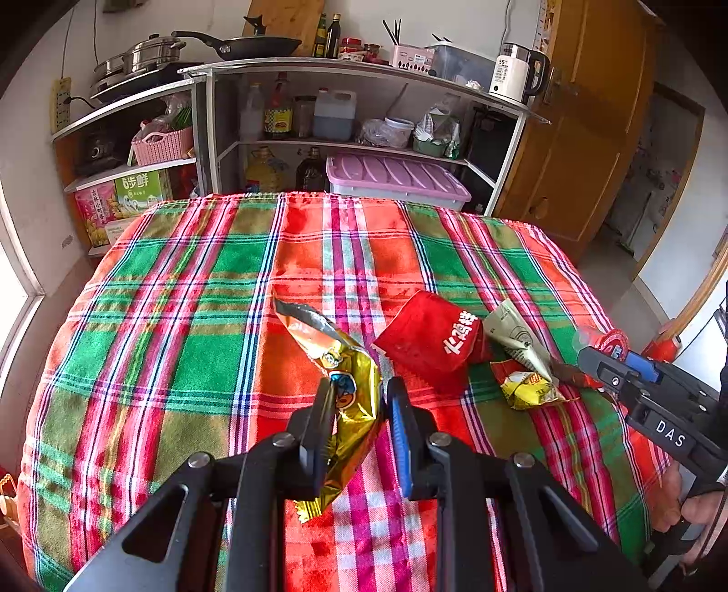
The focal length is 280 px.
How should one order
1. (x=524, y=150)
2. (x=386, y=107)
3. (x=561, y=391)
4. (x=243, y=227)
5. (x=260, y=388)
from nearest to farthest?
(x=260, y=388)
(x=561, y=391)
(x=243, y=227)
(x=524, y=150)
(x=386, y=107)

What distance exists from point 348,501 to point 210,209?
0.971 ft

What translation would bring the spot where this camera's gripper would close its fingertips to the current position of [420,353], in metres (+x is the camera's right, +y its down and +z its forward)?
(0.034, -0.012, 0.022)

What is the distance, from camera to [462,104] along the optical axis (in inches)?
37.71

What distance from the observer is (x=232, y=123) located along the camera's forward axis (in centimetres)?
78.8

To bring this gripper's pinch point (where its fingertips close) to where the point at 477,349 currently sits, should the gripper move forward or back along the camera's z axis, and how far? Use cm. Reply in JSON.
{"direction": "forward", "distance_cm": 3.6}

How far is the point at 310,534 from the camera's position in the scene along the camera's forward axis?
0.10 m

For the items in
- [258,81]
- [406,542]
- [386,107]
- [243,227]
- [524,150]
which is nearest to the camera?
[406,542]

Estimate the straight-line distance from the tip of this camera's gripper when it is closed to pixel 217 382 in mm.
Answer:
83

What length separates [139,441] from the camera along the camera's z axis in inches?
4.22

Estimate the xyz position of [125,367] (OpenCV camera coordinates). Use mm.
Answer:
(-154, 36, 134)

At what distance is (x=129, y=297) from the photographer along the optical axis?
0.567 ft

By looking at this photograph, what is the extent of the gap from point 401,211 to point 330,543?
0.29m

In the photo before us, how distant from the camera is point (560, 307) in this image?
0.24m

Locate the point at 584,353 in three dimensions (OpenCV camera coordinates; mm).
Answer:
(155, 28, 146)

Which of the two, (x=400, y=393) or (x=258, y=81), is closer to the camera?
(x=400, y=393)

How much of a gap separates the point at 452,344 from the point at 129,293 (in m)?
0.25

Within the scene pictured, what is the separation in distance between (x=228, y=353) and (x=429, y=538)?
0.15 m

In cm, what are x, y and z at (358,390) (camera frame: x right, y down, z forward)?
(-0.1, 3.1, 11.1)

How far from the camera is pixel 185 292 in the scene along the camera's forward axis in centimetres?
18.7

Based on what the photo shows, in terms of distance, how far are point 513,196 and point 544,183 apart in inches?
7.17

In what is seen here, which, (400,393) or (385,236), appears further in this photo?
(385,236)

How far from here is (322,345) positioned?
0.12 meters

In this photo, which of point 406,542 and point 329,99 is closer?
point 406,542

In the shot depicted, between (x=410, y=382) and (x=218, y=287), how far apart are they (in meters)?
0.15

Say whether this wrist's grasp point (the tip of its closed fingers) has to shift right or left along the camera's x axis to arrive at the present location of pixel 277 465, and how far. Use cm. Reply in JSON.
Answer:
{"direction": "left", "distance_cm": 2.2}

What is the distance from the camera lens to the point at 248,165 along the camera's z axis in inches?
40.02
